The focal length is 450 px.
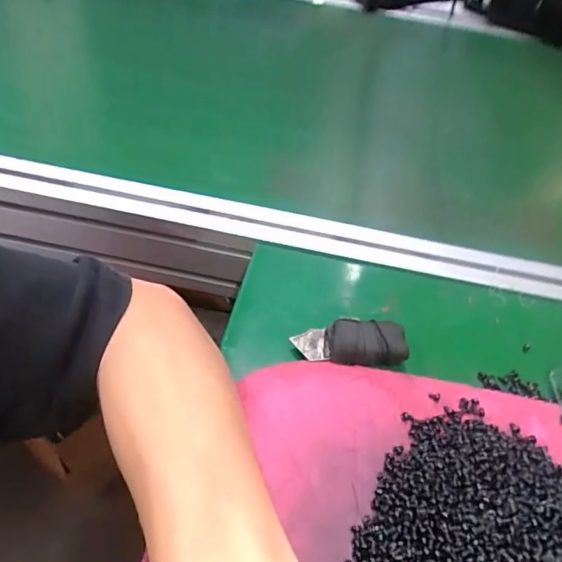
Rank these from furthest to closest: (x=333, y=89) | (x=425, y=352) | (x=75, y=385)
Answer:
(x=333, y=89) → (x=425, y=352) → (x=75, y=385)

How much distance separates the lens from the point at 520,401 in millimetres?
274

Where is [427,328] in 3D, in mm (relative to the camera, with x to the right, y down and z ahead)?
(107, 35, 328)

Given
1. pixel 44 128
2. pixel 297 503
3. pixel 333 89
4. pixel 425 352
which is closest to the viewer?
pixel 297 503

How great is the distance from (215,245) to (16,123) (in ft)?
3.694

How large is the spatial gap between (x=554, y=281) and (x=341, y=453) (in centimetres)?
24.1

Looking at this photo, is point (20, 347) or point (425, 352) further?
point (425, 352)

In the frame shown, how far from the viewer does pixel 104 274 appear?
0.272 m

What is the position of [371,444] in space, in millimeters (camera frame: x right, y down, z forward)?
(49, 89, 244)

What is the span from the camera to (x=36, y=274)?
244 millimetres

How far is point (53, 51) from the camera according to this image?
3.239ft

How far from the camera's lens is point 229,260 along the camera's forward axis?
387 millimetres

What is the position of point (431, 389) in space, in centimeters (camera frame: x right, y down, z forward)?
(9.1, 6.5, 27.0)

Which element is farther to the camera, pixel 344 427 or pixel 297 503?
pixel 344 427

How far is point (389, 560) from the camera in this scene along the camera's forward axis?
0.661 ft

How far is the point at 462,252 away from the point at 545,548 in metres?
0.225

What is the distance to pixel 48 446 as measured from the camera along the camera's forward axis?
75.4 cm

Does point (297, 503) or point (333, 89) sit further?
point (333, 89)

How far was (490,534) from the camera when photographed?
20.1 cm

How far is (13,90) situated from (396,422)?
127.0cm

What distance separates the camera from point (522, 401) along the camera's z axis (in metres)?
0.274

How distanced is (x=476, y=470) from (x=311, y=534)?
0.090 m

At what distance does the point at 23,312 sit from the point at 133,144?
0.998 m
